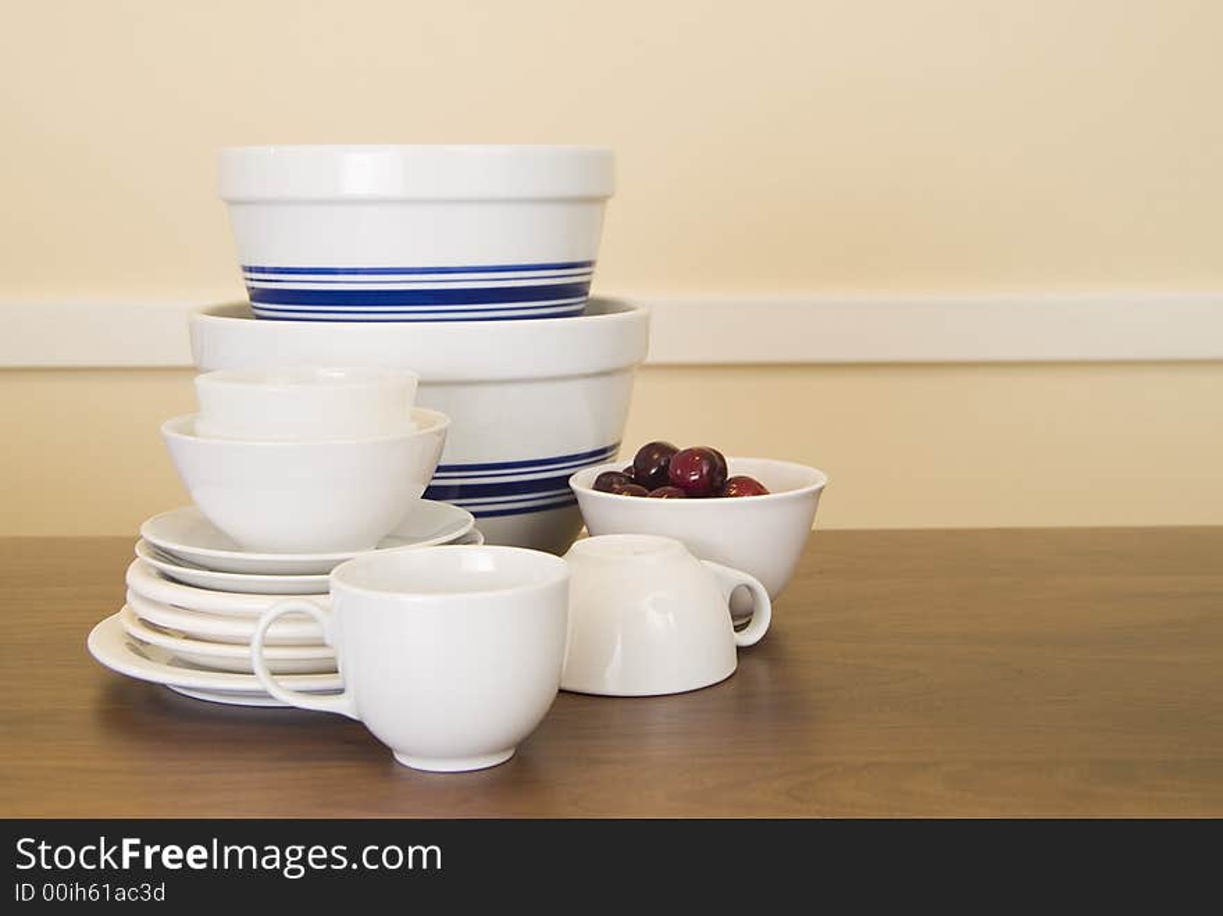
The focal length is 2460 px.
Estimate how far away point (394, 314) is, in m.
1.145
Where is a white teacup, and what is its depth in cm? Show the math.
Location: (439, 649)
Endpoints: (253, 663), (564, 641)
Apparent span = sqrt((564 - 253)^2 + (663 - 641)^2) = 312 px
True span: about 11.4 cm
Depth = focal length * true span / apparent span = 2460 * 11.4 / 312 = 89.9 cm
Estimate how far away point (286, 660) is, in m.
0.968
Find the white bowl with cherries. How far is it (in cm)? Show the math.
Location: (708, 505)
Endpoints: (571, 483), (813, 521)
Apparent span = sqrt((813 - 571)^2 + (521 - 483)^2) = 245 px
True span: about 10.7 cm
Depth = focal length * true span / apparent span = 2460 * 10.7 / 245 = 107.4 cm
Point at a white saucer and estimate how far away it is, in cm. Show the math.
Location: (250, 578)
Endpoints: (145, 562), (481, 542)
Apparent span = sqrt((481 - 145)^2 + (562 - 542)^2) = 337 px
True span: about 13.6 cm
Depth = focal length * true span / apparent span = 2460 * 13.6 / 337 = 99.3 cm
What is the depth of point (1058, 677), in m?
1.021
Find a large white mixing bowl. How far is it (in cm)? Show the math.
Location: (482, 395)
Endpoints: (191, 320), (620, 432)
Apparent span = sqrt((620 - 191)^2 + (432 - 320)^2) = 443 px
True span: about 20.6 cm
Depth = focal length * true span / apparent span = 2460 * 20.6 / 443 = 114.4 cm
